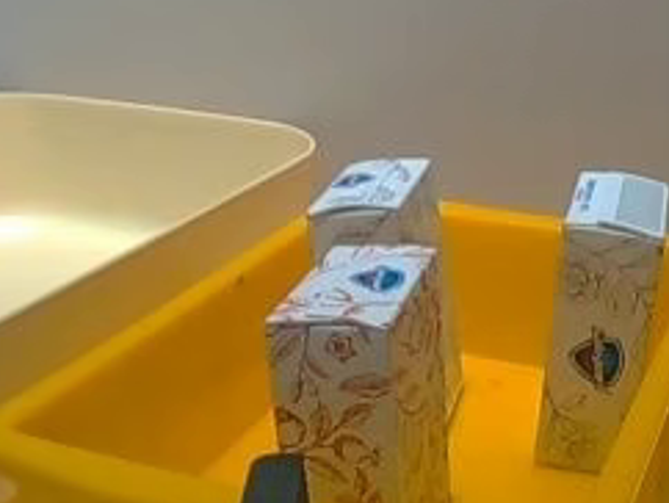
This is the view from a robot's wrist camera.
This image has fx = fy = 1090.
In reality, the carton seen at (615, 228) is 33 millimetres wide.
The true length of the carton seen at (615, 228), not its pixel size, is 112 millimetres.
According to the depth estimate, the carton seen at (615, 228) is 371 millimetres from the camera.
